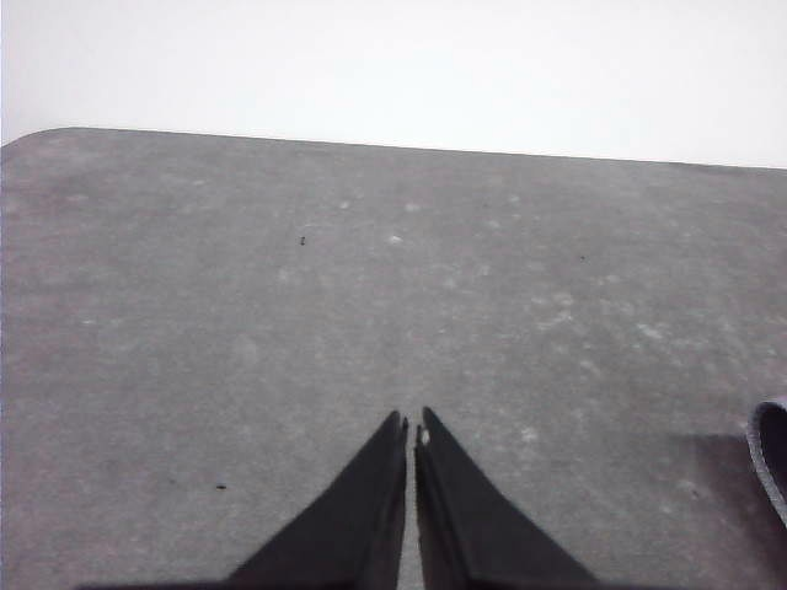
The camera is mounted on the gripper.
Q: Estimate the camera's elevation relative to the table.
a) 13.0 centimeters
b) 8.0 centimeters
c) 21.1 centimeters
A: c)
